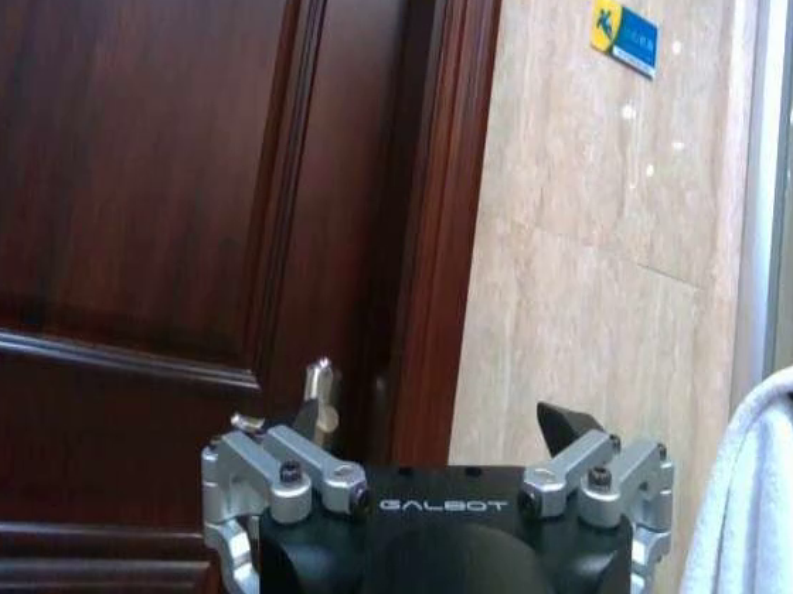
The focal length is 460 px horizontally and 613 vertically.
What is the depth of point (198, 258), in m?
0.521
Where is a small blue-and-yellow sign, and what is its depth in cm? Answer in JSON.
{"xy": [623, 36], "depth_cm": 64.8}
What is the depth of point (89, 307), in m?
0.480
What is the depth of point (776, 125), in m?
0.725
